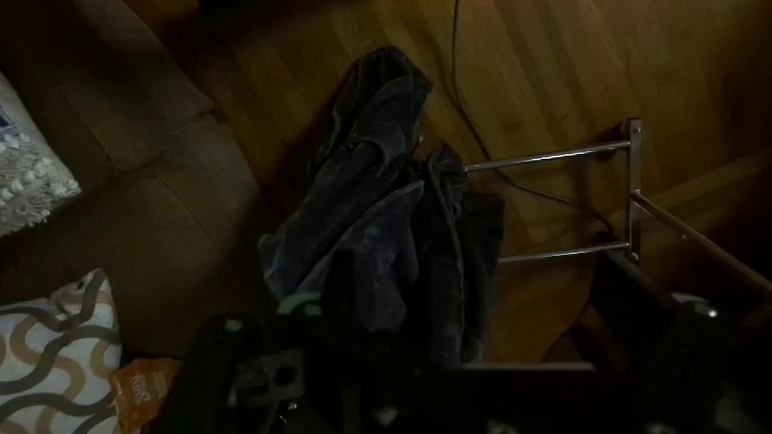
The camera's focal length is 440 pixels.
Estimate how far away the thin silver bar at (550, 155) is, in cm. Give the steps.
Physical size ≈ 38.2 cm
Opposite edges: (464, 169), (630, 143)
Apparent size = √((630 − 464)² + (169 − 143)²) = 168 px
Depth = focal length × physical size / apparent size = 440 × 38.2 / 168 = 100.0 cm
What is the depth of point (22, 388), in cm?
73.5
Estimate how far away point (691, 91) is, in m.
1.081
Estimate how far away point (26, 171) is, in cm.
63.0
